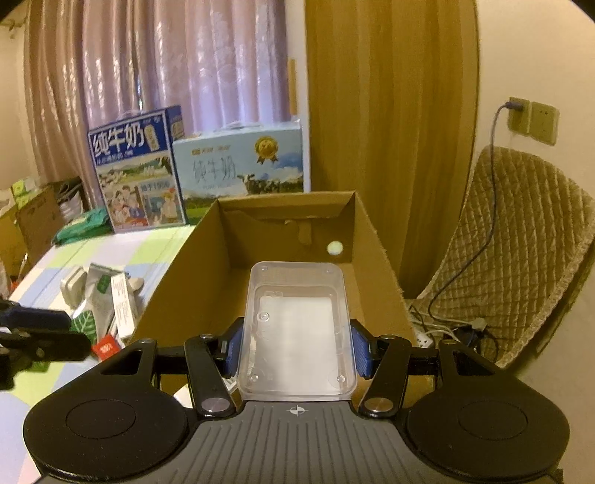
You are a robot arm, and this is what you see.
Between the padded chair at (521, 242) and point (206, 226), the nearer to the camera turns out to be point (206, 226).
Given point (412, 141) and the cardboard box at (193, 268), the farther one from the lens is point (412, 141).
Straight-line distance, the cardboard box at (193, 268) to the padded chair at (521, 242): 0.63 m.
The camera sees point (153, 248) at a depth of 0.55 m.
